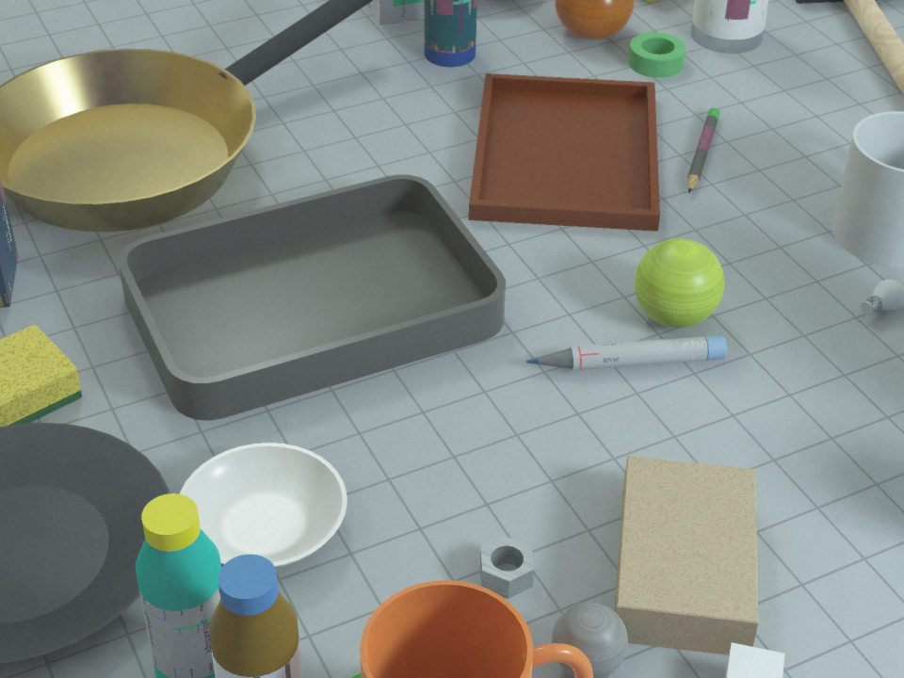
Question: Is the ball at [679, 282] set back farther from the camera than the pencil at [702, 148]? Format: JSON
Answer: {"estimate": false}

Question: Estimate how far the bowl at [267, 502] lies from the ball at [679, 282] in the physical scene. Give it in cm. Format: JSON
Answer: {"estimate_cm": 33.7}

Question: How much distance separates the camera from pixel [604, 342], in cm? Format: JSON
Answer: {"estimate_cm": 111.1}

